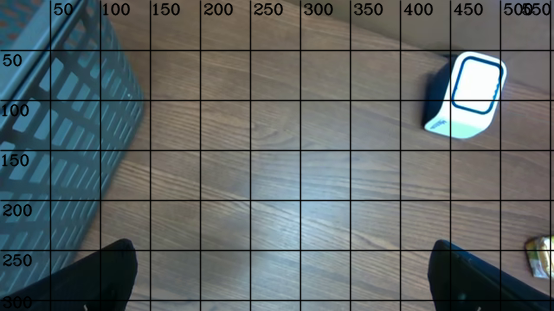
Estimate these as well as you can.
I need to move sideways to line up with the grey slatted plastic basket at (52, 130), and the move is 0.195 m to the left.
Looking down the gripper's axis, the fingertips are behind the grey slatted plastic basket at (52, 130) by 0.155 m.
